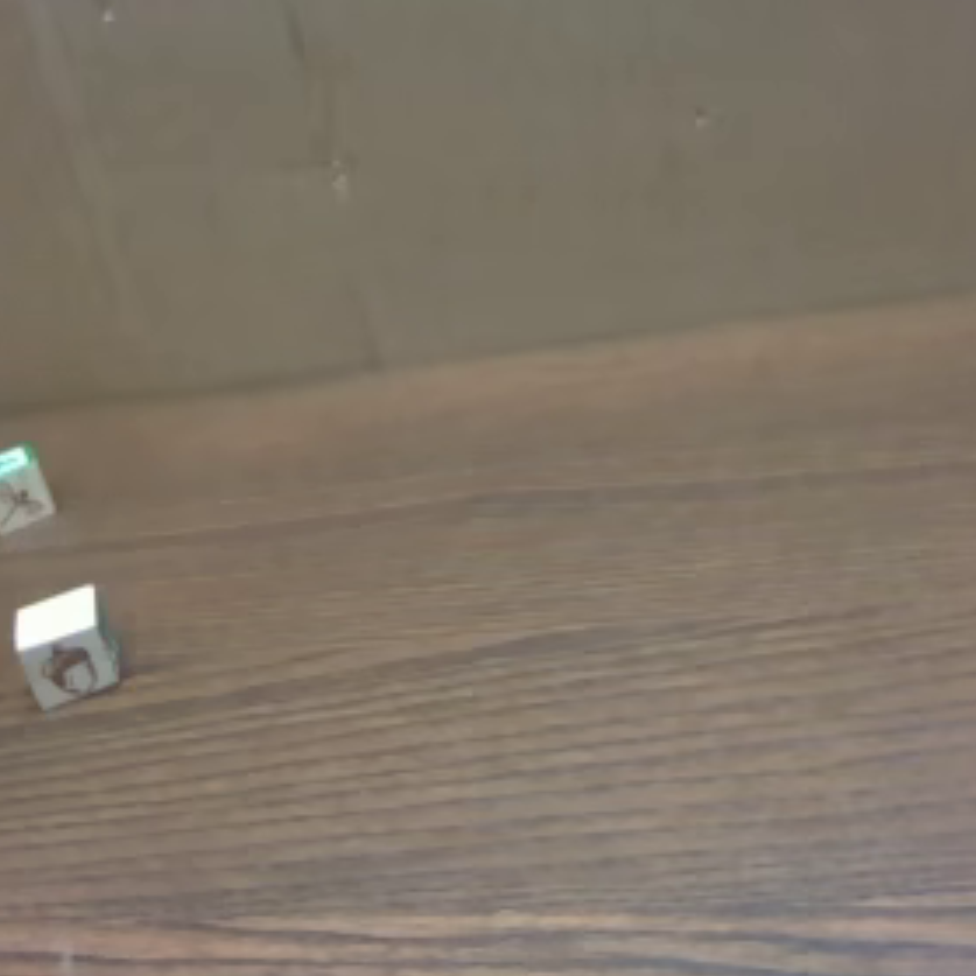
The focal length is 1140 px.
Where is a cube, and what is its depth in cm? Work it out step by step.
Location: (64, 638)
Endpoints: (48, 598), (83, 694)
Apparent span = sqrt((83 - 48)**2 + (694 - 598)**2) = 102 px
Real span ~ 3.8 cm
Depth = focal length * real span / apparent span = 1140 * 3.8 / 102 = 42.5 cm
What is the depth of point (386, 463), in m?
0.550
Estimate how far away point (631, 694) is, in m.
0.370
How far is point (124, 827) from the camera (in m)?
0.362
